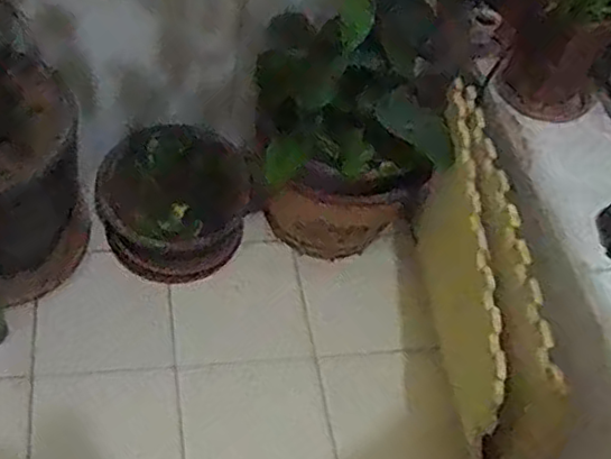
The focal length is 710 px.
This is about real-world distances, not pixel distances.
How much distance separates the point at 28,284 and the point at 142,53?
528 millimetres

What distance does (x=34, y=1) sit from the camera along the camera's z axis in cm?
120.5

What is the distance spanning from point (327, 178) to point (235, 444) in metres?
0.576

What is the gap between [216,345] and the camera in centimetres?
148.8

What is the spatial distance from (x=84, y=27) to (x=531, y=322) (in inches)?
36.39

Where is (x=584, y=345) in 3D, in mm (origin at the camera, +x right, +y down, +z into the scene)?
(388, 163, 1102)

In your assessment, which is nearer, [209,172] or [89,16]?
[89,16]

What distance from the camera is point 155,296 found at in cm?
148.8

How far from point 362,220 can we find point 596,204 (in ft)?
1.477

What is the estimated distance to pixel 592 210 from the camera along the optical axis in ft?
4.098

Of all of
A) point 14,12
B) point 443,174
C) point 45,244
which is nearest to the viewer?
point 14,12

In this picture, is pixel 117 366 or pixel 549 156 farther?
pixel 117 366

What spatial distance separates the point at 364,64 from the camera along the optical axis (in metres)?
1.235

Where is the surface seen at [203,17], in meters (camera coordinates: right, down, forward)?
(-0.198, -0.411, 1.343)

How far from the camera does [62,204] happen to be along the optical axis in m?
1.299

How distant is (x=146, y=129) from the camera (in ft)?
4.927

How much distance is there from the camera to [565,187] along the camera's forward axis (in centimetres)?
126.4

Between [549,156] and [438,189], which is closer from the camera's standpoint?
[549,156]

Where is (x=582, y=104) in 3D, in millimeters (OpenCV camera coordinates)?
(479, -222, 1349)

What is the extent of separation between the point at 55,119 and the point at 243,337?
1.970 feet

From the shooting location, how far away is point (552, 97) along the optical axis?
52.59 inches

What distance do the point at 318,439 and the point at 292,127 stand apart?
0.657 metres

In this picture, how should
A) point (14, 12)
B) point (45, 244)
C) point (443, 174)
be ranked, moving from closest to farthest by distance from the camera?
point (14, 12), point (45, 244), point (443, 174)
